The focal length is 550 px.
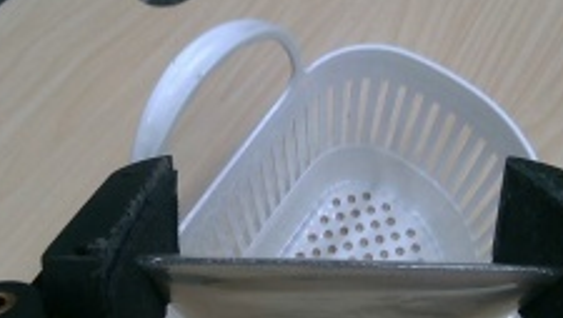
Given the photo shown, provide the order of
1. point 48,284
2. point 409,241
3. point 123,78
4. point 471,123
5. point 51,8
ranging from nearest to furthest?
1. point 48,284
2. point 471,123
3. point 409,241
4. point 123,78
5. point 51,8

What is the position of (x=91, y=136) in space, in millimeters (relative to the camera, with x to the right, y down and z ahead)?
(-113, -13, 325)

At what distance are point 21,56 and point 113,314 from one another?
334mm

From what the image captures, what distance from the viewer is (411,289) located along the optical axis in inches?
2.74

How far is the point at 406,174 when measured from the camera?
0.911 feet

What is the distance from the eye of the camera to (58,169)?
315mm

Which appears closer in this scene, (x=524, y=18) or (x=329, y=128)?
(x=329, y=128)

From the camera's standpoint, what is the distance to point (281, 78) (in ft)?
1.113

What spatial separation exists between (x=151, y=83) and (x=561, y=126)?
24.9cm

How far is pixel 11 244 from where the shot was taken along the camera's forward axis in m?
0.294

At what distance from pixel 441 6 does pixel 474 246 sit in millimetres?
182

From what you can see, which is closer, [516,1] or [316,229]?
[316,229]

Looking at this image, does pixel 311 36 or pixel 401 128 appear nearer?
pixel 401 128

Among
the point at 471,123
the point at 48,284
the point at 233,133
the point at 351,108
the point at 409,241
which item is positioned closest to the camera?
the point at 48,284

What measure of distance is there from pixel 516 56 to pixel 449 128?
0.477ft

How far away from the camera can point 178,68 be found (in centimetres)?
14.7

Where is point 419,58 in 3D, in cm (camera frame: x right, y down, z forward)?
(5.5, -4.0, 21.4)

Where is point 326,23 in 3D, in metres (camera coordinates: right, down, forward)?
(0.030, -0.089, 0.359)

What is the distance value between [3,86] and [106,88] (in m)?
0.066

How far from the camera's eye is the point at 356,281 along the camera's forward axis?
0.225ft

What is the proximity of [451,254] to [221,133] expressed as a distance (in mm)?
145

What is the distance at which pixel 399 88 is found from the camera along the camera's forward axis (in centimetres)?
23.1

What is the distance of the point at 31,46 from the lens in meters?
0.361
